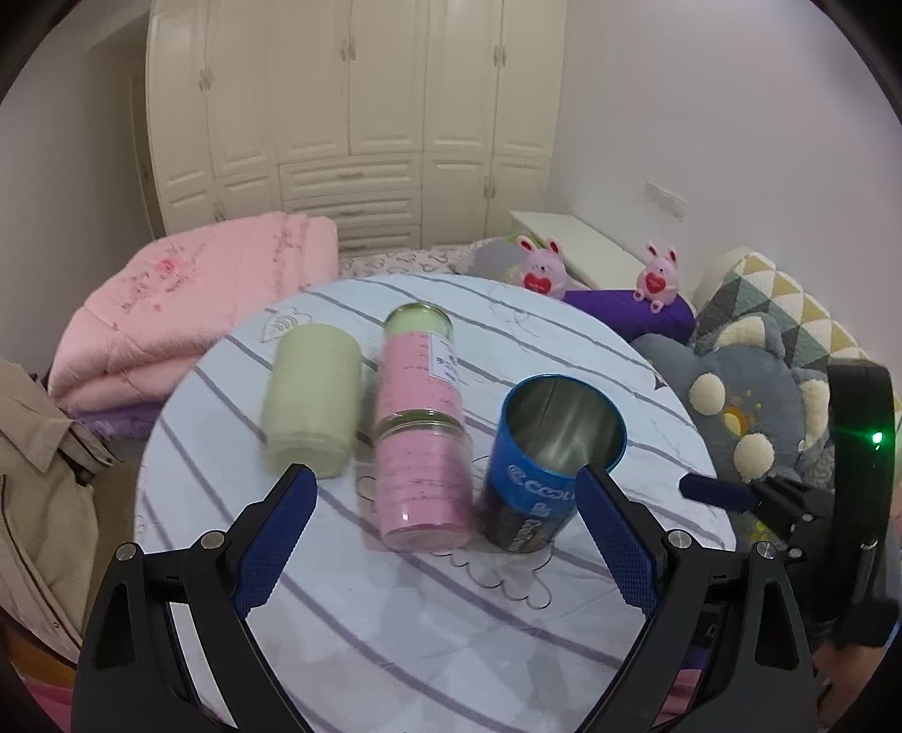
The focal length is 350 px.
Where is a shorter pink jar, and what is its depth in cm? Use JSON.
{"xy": [424, 484], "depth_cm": 19.2}
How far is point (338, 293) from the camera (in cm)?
44.6
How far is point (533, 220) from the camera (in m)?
1.541
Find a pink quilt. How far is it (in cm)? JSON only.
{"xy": [145, 327], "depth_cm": 62.6}
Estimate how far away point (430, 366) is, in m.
0.256
